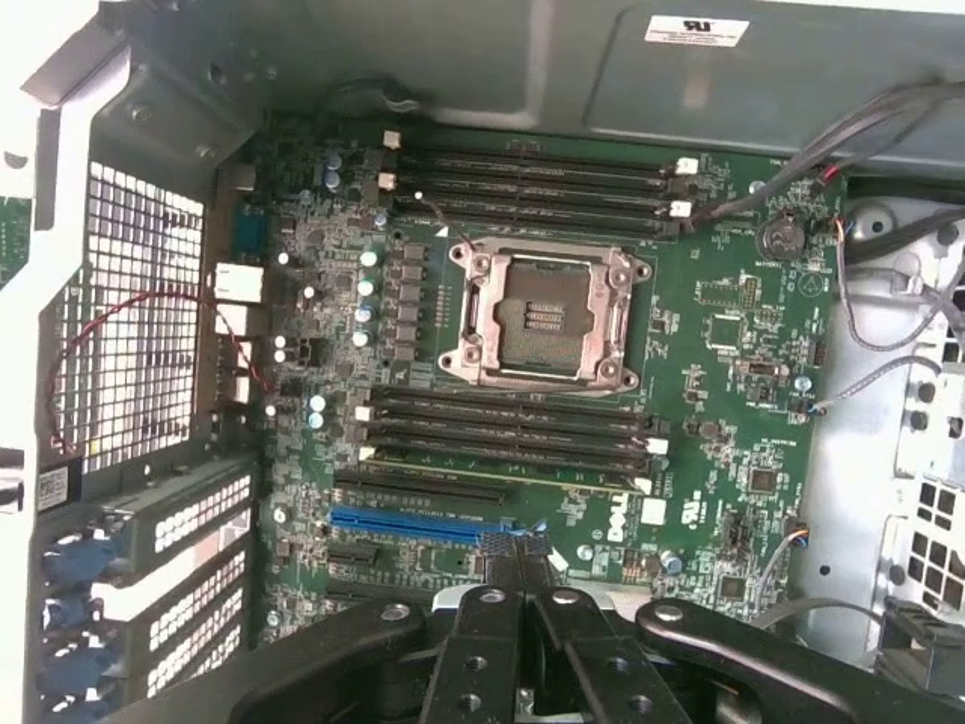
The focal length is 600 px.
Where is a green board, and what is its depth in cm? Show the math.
Position in the image: (726, 331)
Edge pixels: (275, 379), (816, 382)
Size in pixels = √((816 - 275)² + (382 - 379)²) = 541 px
Actual size ≈ 28.3 cm
Distance from the camera = focal length · actual size / size in pixels = 600 · 28.3 / 541 = 31.4 cm
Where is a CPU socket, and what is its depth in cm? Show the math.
Position in the image: (545, 302)
Edge pixels: (462, 309), (625, 324)
Size in pixels = √((625 - 462)² + (324 - 309)²) = 164 px
Actual size ≈ 8.4 cm
Distance from the camera = focal length · actual size / size in pixels = 600 · 8.4 / 164 = 30.7 cm
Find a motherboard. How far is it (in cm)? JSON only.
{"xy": [514, 340], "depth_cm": 30.8}
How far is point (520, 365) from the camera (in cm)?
31.0
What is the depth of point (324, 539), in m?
0.325
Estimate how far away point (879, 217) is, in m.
0.311
